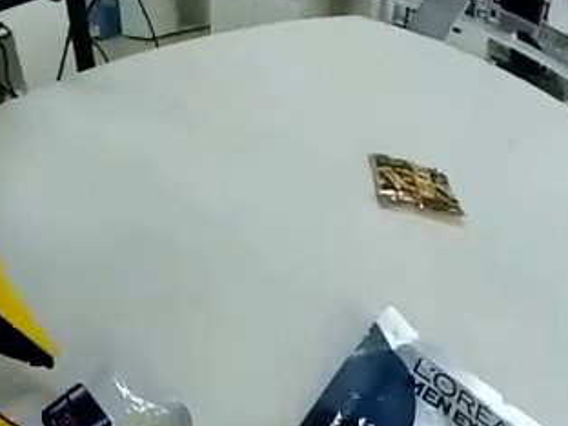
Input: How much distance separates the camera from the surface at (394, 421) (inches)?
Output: 4.9
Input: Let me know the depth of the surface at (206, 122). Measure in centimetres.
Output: 29.7
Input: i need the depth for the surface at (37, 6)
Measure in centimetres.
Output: 144.4
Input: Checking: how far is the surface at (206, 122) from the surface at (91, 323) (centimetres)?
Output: 19.7
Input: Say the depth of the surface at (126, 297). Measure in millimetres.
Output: 154
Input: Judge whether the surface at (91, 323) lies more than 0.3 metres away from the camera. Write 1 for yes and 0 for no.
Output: 0
